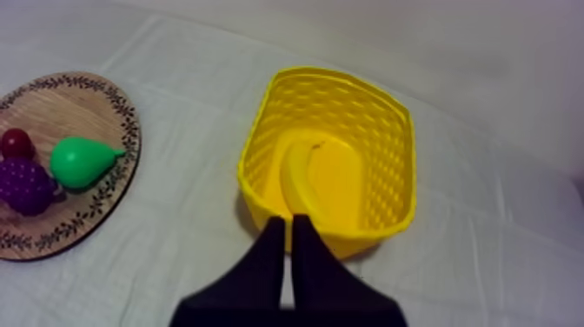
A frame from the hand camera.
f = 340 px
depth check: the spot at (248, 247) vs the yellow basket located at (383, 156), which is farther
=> the yellow basket located at (383, 156)
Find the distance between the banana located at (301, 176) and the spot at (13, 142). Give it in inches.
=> approximately 15.0 in
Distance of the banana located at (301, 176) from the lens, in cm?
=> approximately 42.2 cm
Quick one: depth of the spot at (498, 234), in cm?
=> approximately 45.5 cm
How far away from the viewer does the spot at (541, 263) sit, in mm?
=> approximately 442 mm
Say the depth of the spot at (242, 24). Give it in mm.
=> approximately 564 mm
